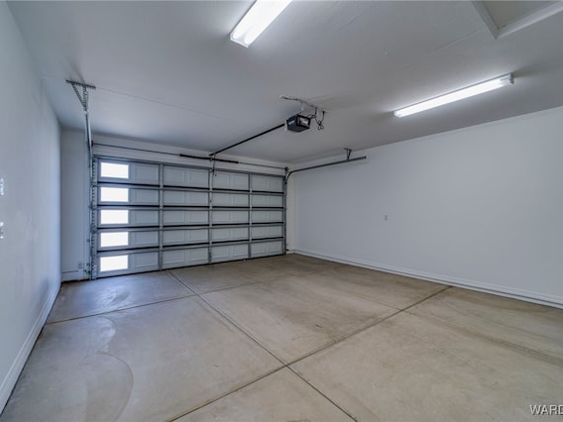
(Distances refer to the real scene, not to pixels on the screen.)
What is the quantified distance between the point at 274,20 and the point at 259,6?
0.17 m

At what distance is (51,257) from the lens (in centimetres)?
302

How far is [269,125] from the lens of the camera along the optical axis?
158 inches

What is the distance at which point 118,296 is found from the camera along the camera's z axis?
137 inches

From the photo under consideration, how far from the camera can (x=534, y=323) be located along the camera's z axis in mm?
3066

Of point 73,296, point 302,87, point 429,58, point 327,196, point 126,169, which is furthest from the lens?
point 327,196

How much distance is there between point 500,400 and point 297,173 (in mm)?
6440

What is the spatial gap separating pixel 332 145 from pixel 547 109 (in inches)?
127

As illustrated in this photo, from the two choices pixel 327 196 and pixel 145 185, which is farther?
pixel 327 196

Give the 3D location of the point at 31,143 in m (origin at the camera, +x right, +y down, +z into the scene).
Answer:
(-2.43, -0.66, 2.12)

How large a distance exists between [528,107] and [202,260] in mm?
6530

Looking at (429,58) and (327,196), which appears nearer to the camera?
(429,58)

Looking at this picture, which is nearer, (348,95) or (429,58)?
(429,58)

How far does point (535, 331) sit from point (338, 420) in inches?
113

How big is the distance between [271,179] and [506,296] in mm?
5573

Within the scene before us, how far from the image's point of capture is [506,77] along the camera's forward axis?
267cm

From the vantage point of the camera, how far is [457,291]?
417 centimetres

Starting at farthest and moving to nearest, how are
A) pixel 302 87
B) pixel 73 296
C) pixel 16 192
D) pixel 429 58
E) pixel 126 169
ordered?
pixel 126 169 → pixel 73 296 → pixel 302 87 → pixel 429 58 → pixel 16 192

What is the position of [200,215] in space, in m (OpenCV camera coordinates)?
(-2.05, 0.11, 5.75)

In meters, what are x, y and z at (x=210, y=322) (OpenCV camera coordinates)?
(-0.86, 1.33, 2.75)

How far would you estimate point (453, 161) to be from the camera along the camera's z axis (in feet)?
14.8

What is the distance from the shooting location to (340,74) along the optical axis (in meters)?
2.55

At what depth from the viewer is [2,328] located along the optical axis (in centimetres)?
147
